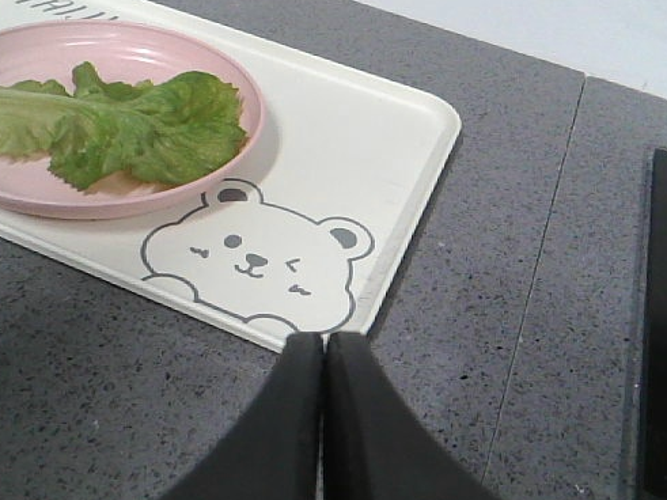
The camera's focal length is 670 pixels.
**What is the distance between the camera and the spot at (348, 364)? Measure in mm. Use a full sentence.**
Measured from the camera, the spot at (348, 364) is 102mm away.

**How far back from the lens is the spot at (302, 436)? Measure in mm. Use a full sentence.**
The depth of the spot at (302, 436) is 83mm.

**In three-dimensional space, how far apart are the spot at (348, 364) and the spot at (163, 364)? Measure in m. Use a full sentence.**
The distance of the spot at (348, 364) from the spot at (163, 364) is about 0.218m.

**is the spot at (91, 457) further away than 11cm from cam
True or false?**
true

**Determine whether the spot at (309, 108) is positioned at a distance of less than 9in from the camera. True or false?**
false

